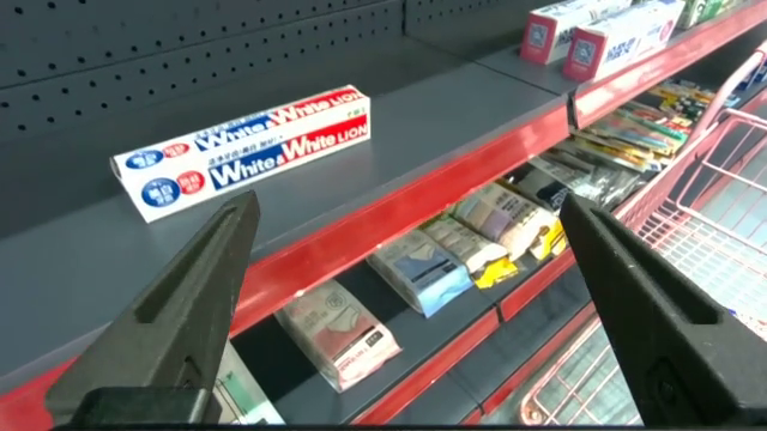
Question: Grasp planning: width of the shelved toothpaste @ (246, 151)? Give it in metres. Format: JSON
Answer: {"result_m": 0.05}

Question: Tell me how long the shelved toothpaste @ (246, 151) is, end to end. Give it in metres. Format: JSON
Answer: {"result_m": 0.20}

